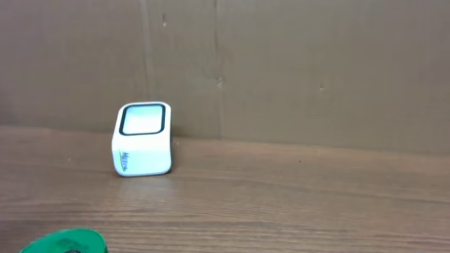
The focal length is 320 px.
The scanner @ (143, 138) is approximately 91 millimetres in width.
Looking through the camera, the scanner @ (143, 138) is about 504 millimetres away.
